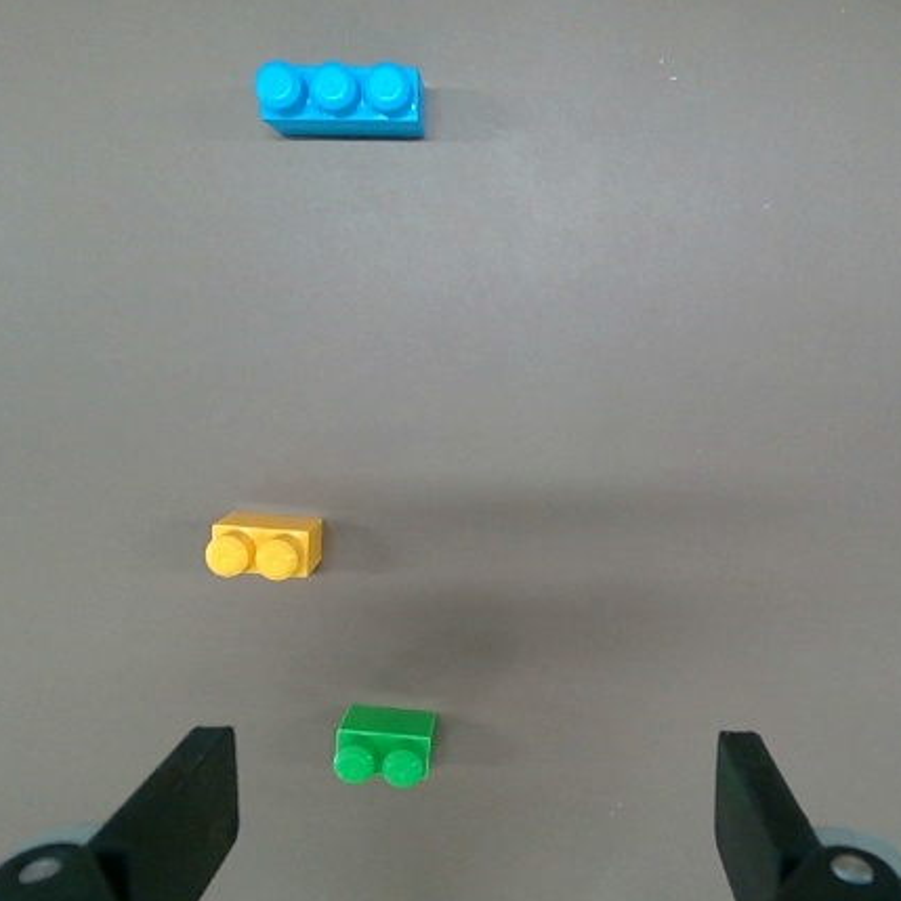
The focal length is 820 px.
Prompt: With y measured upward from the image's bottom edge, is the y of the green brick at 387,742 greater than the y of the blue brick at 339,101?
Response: No.

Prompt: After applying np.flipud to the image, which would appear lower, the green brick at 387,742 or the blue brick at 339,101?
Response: The blue brick.

